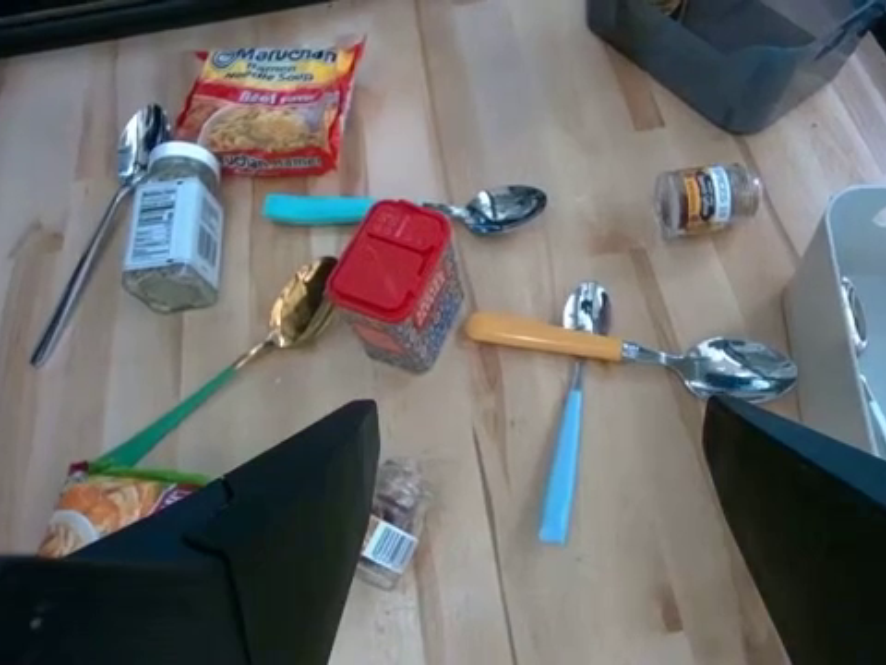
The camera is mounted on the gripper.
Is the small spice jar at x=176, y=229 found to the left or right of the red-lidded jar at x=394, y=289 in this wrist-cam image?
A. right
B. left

B

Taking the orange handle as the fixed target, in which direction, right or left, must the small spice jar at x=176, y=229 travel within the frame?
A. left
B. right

B

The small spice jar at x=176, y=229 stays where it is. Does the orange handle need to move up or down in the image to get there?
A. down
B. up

B

